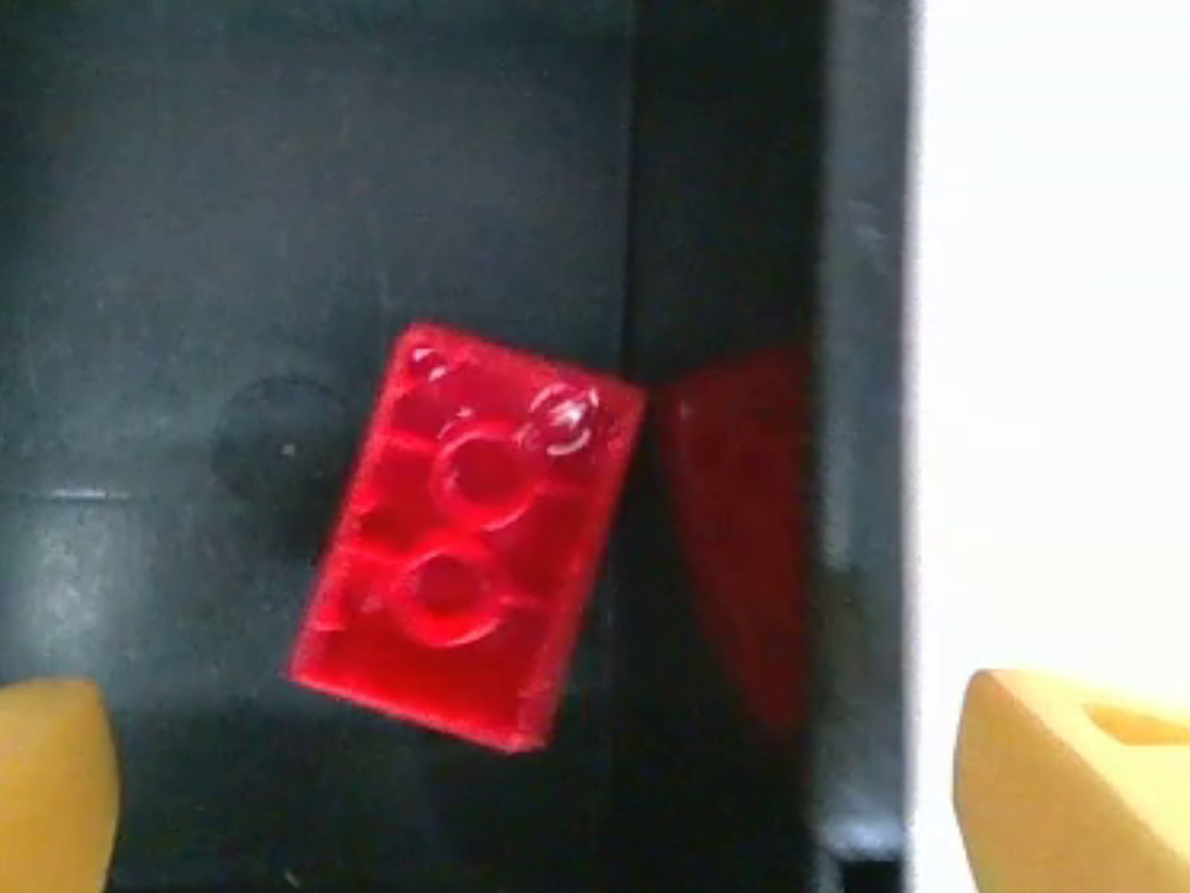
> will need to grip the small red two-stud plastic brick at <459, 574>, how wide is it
0.032 meters.
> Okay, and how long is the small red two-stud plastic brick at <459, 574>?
0.046 meters.
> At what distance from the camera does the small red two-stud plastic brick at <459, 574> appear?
0.154 meters.
